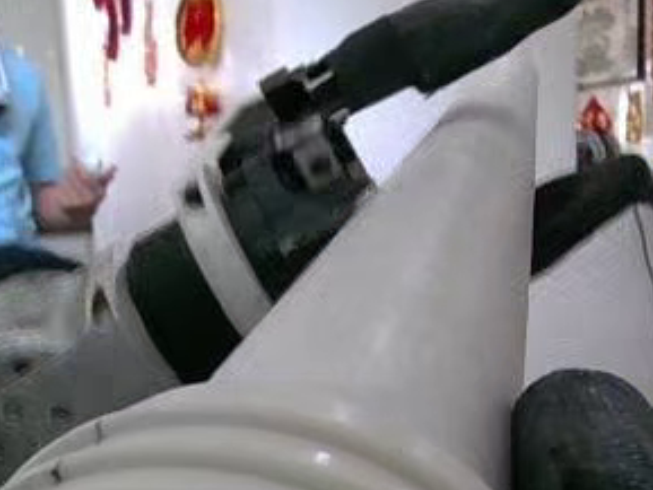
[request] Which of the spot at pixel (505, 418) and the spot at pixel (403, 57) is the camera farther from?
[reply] spot at pixel (403, 57)
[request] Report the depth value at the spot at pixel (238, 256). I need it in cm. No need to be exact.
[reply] 22
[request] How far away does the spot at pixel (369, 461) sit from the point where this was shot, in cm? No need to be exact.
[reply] 7
